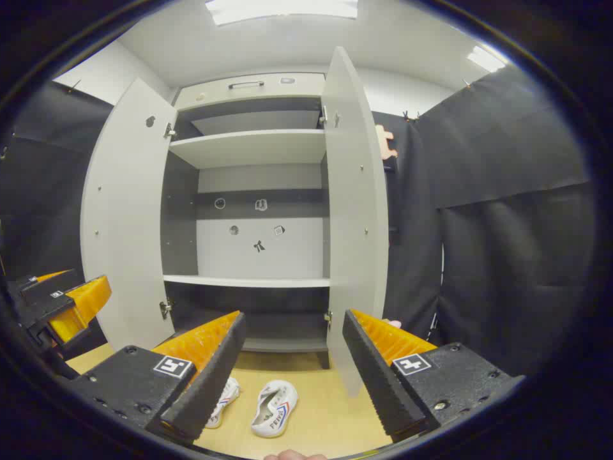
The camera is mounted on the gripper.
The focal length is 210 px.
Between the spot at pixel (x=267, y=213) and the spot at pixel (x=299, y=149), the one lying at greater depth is the spot at pixel (x=267, y=213).
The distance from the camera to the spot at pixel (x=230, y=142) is 516 millimeters.
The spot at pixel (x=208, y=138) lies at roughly 472 millimeters from the camera.
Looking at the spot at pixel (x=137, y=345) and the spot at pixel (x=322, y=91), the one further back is the spot at pixel (x=322, y=91).
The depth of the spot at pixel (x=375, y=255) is 235 millimeters.
